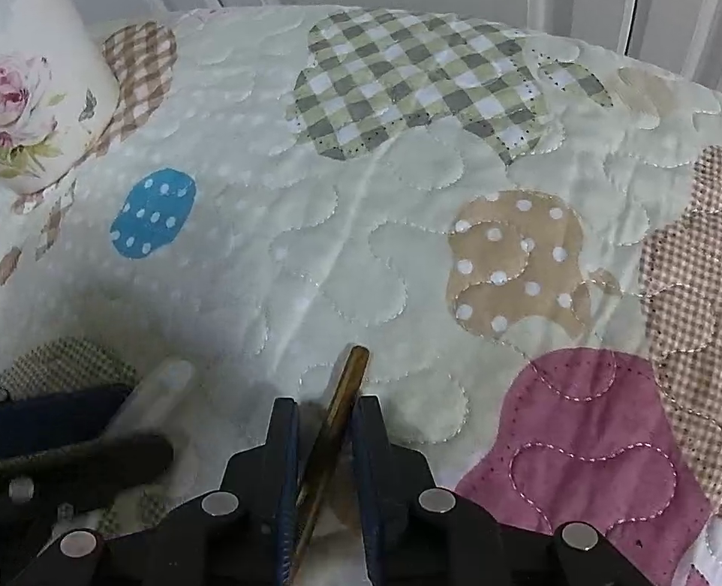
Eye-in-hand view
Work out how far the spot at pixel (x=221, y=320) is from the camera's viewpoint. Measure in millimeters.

145 millimeters

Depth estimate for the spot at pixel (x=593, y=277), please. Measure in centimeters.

12.5 centimeters

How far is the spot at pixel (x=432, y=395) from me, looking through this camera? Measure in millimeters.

123 millimeters

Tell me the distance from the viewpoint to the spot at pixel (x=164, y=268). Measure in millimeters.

158 millimeters

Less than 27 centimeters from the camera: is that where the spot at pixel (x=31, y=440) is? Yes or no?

Yes

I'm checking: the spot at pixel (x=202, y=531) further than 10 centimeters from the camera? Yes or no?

No

